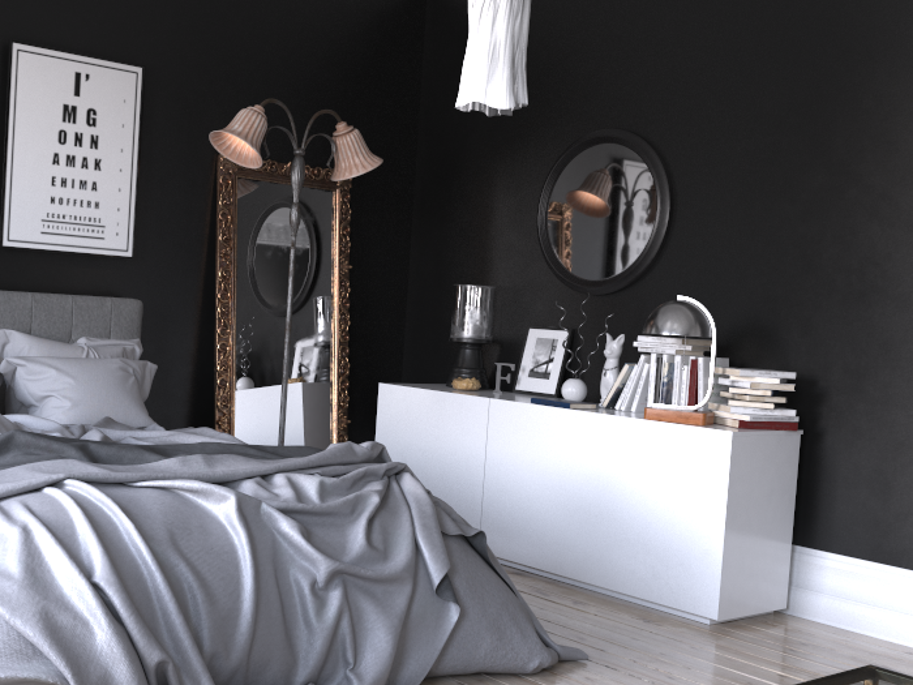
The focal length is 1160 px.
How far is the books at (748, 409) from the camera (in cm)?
543.3
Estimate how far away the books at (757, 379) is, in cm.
544.3
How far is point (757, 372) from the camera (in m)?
5.409
